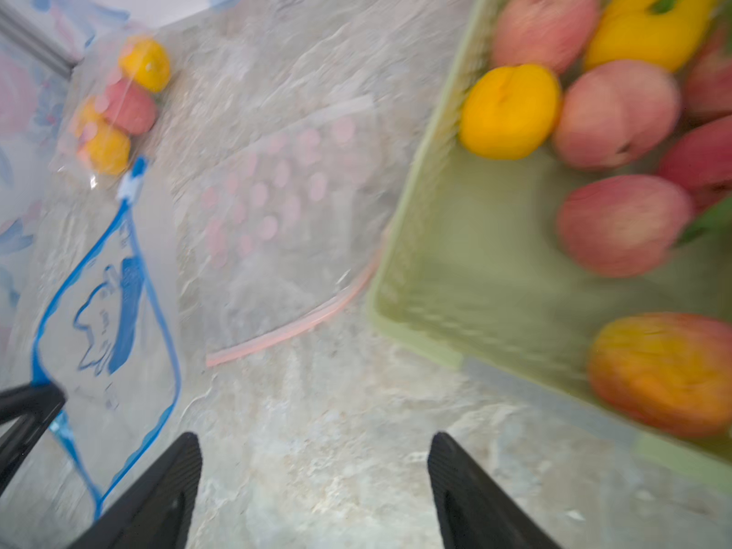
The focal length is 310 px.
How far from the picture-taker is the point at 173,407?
32.2cm

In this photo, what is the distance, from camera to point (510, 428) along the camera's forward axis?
260 mm

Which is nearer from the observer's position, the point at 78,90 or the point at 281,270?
the point at 281,270

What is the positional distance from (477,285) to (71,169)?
2.062ft

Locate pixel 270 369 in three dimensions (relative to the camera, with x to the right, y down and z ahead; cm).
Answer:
(-10.1, 9.2, 30.7)

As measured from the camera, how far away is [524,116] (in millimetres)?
252

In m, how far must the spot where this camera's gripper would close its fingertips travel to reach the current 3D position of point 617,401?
0.21

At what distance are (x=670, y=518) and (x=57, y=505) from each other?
60.5cm

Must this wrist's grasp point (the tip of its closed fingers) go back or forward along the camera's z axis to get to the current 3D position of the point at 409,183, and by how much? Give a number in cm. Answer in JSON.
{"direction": "forward", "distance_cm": 13.0}

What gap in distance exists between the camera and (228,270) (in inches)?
13.35

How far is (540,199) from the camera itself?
0.943 feet

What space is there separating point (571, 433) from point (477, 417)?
6.2 centimetres

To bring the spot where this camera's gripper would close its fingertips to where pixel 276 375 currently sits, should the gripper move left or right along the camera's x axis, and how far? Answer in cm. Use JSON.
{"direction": "left", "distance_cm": 7.9}

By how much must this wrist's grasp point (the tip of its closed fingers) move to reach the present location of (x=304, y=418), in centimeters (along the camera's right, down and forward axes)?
(-4.7, 7.9, 19.7)

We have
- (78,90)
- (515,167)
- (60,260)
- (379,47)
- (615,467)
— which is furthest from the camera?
(78,90)

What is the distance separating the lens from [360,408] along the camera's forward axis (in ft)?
0.93

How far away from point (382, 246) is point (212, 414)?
245 mm

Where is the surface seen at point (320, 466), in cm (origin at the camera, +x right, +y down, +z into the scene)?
(-4.4, 16.5, 28.0)

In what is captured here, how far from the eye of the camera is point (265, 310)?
32.0 cm

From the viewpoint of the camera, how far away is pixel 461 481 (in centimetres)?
7.9

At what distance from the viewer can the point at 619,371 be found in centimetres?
21.1

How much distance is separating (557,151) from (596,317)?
0.12m

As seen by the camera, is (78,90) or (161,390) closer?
(161,390)

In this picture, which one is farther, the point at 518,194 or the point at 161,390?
the point at 161,390

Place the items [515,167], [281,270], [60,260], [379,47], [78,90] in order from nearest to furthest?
[515,167] < [281,270] < [379,47] < [60,260] < [78,90]

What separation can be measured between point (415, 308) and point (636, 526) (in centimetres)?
19.3

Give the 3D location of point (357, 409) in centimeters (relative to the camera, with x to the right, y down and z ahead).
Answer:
(-1.0, 11.4, 28.3)
